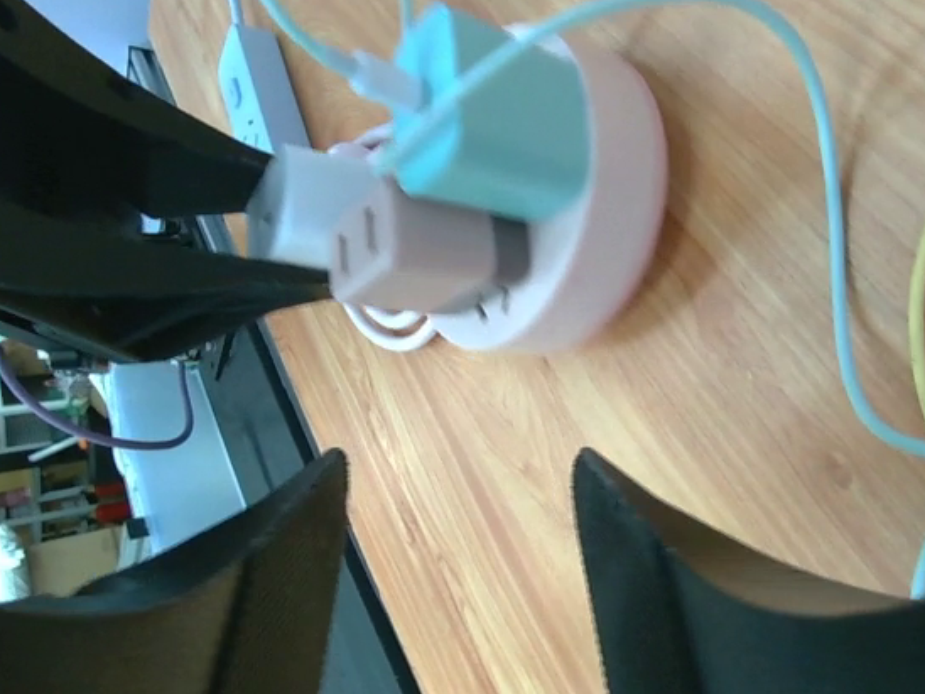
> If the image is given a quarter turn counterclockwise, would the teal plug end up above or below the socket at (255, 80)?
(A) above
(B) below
(A) above
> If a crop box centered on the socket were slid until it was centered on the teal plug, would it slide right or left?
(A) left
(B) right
(B) right
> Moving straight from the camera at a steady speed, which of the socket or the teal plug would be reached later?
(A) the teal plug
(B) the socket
(B) the socket
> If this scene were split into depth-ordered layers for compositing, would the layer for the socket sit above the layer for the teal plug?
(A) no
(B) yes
(A) no
